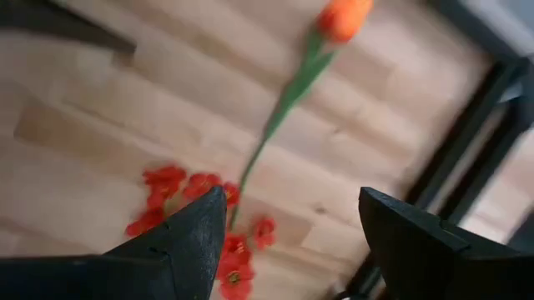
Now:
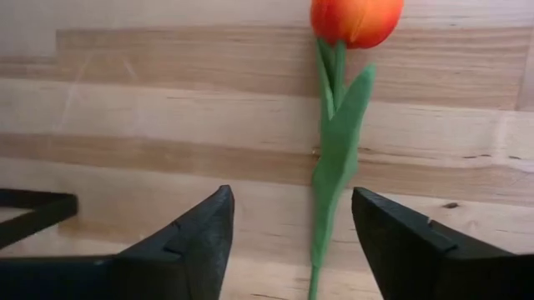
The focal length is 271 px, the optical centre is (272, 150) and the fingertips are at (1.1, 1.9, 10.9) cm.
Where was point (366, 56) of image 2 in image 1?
[334, 46]
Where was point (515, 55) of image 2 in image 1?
[384, 75]
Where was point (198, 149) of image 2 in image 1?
[231, 49]
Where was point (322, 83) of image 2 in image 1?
[308, 48]
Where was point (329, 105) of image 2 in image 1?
[309, 59]
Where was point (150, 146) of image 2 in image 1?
[204, 35]
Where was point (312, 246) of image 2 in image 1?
[267, 128]
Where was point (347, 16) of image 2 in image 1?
[339, 24]
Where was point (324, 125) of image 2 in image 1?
[302, 67]
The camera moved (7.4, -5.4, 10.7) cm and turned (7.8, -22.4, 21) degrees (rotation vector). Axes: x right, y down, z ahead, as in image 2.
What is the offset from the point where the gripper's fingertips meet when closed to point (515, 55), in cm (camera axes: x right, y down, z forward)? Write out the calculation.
Same point in image 1: (384, 75)
Lens distortion: small
Without the rotation = (384, 75) rotated by (-7.8, 22.4, -21) degrees = (489, 35)
Disparity in x = 489 − 515 = -26 px
Pixels from centre = 489 − 272 = 217 px
Depth = (focal length × move right − pixels from centre × move ahead) ÷ disparity = (271 × 7.4 − 217 × 10.7) ÷ (-26) = (2005.4 − 2321.9) ÷ (-26) = -316.5 ÷ (-26) = 12.2 cm
Right of the camera = (x − centre x) × depth ÷ focal length = (515 − 272) × 12.2 ÷ 271 = 10.9 cm
Down from the camera = (y − centre y) × depth ÷ focal length = (55 − 150) × 12.2 ÷ 271 = -4.3 cm
Offset = (right, down, depth) − fingertips = (10.9, -4.3, 12.2) − (1.1, 1.9, 10.9) = (9.8, -6.2, 1.3) cm
Would the fingertips close on that exact spot? no
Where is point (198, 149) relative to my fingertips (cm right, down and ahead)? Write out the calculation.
Same point in image 1: (231, 49)
Lens distortion: small
Without the rotation = (231, 49) rotated by (-7.8, 22.4, -21) degrees = (310, 91)
Disparity in x = 310 − 198 = 112 px
Pixels from centre = 310 − 272 = 38 px
Depth = (focal length × move right − pixels from centre × move ahead) ÷ disparity = (271 × 7.4 − 38 × 10.7) ÷ 112 = (2005.4 − 406.6) ÷ 112 = 1598.8 ÷ 112 = 14.3 cm
Right of the camera = (x − centre x) × depth ÷ focal length = (198 − 272) × 14.3 ÷ 271 = -3.9 cm
Down from the camera = (y − centre y) × depth ÷ focal length = (149 − 150) × 14.3 ÷ 271 = -0.1 cm
Offset = (right, down, depth) − fingertips = (-3.9, -0.1, 14.3) − (1.1, 1.9, 10.9) = (-5.0, -2.0, 3.4) cm
Would the fingertips close on that exact spot? no
